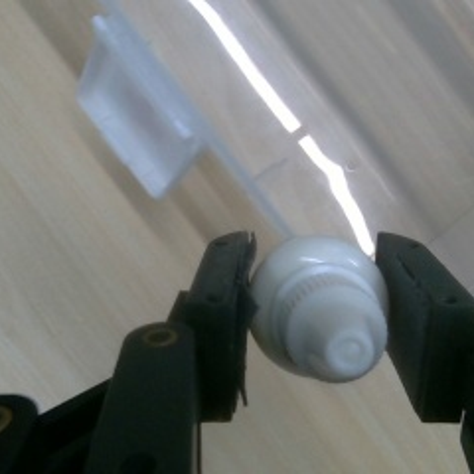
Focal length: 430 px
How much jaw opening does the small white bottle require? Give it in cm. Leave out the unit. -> 2.5
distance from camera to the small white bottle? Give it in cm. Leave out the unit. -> 7.7
